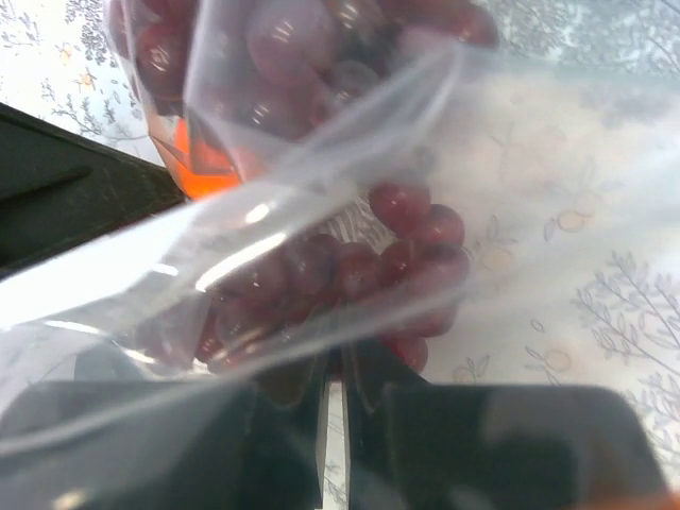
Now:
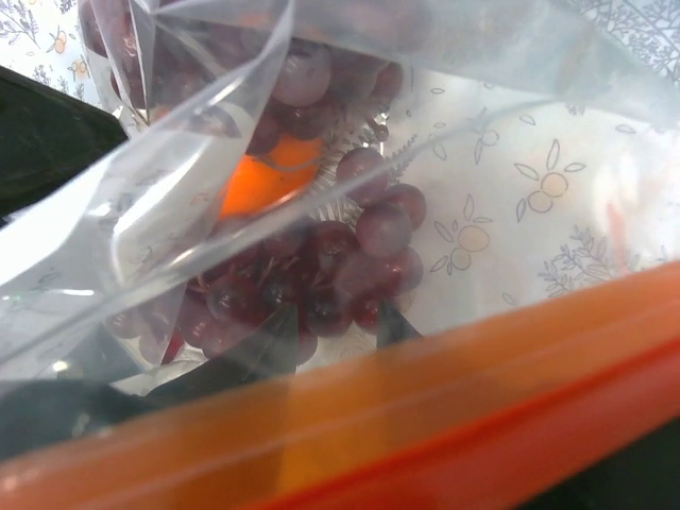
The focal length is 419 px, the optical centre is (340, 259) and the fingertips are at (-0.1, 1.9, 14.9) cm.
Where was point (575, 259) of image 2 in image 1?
[612, 287]
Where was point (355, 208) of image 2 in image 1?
[373, 228]
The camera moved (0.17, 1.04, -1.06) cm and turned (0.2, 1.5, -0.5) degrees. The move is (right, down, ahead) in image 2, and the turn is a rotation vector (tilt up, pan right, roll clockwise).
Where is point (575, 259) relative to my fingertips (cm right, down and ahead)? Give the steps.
In image 1: (612, 287)
Lens distortion: small
Corrected for the turn = (612, 287) rotated by (-0.2, -1.5, 0.5) degrees = (596, 290)
Shift in y = 290 - 259 = 31 px
Pixels from centre = 290 - 259 = 31 px
Depth = (focal length · move down - pixels from centre · move ahead) / shift = (419 · 1.04 - 31 · (-1.06)) / 31 = (435.76 - (-32.86)) / 31 = 468.62 / 31 = 15.1 cm
Right of the camera = (x - centre x) · depth / focal length = (575 - 340) · 15.1 / 419 = 8.5 cm
Down from the camera = (y - centre y) · depth / focal length = (259 - 259) · 15.1 / 419 = 0.0 cm
Offset = (right, down, depth) - fingertips = (8.5, 0.0, 15.1) - (-0.1, 1.9, 14.9) = (8.6, -1.9, 0.2) cm
Is that point where the fingertips would close? no
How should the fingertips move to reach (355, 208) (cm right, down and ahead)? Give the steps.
In image 1: (373, 228)
Lens distortion: small
Corrected for the turn = (373, 228) rotated by (-0.2, -1.5, 0.5) degrees = (362, 230)
Shift in y = 230 - 208 = 22 px
Pixels from centre = 230 - 259 = -29 px
Depth = (focal length · move down - pixels from centre · move ahead) / shift = (419 · 1.04 - (-29) · (-1.06)) / 22 = (435.76 - 30.74) / 22 = 405.02 / 22 = 18.4 cm
Right of the camera = (x - centre x) · depth / focal length = (355 - 340) · 18.4 / 419 = 0.7 cm
Down from the camera = (y - centre y) · depth / focal length = (208 - 259) · 18.4 / 419 = -2.2 cm
Offset = (right, down, depth) - fingertips = (0.7, -2.2, 18.4) - (-0.1, 1.9, 14.9) = (0.8, -4.1, 3.5) cm
Is that point where the fingertips would close? no
